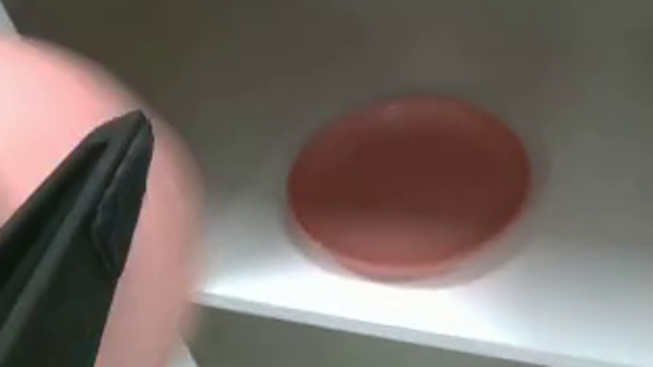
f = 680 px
(1) From this photo, how wide is the red dish located at (405,184)? I need it in cm.
Solution: 15.9 cm
(2) Taking depth into account, what's the distance between the shelf located at (581,343) and the red dish located at (405,184)? I need it in cm.
Solution: 14.6 cm
(3) Quick one: depth of the shelf located at (581,343)? I need it in cm.
Solution: 36.6 cm
